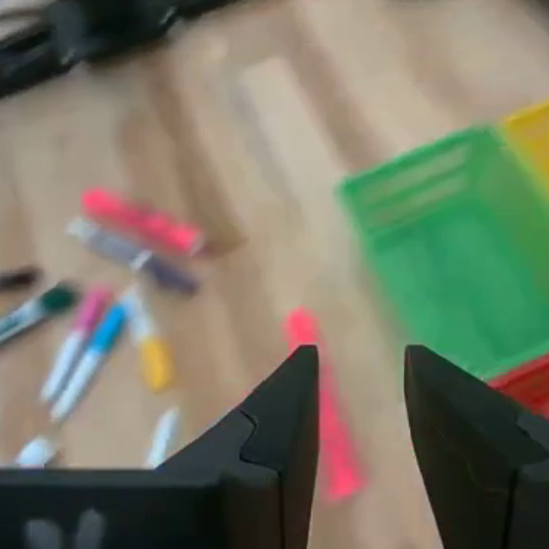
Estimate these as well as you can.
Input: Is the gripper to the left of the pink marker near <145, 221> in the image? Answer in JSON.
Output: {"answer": false}
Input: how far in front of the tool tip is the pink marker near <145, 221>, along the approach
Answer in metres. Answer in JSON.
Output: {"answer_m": 0.291}
